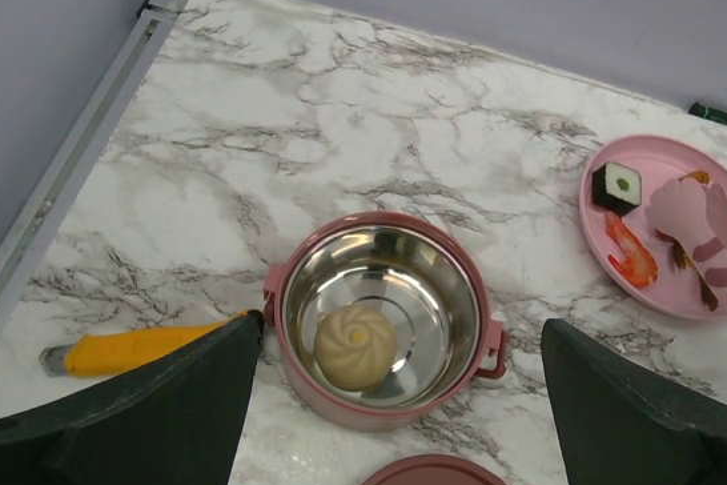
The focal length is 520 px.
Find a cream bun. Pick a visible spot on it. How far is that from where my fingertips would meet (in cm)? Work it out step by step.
Where the fingertips would meet: at (398, 331), depth ≈ 14.9 cm
Cream bun: at (354, 345), depth ≈ 35.7 cm
Ahead = object depth - fingertip depth = 35.7 - 14.9 = 20.8 cm
Right of the fingertips ≈ -4.0 cm
Down from the fingertips ≈ 3.6 cm
Straight-line distance = sqrt(ahead^2 + right^2 + down^2) = sqrt(20.8^2 + (-4.0)^2 + 3.6^2) = 21.5 cm
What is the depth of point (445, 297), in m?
0.401
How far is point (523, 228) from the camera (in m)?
0.479
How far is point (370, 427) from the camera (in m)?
0.364
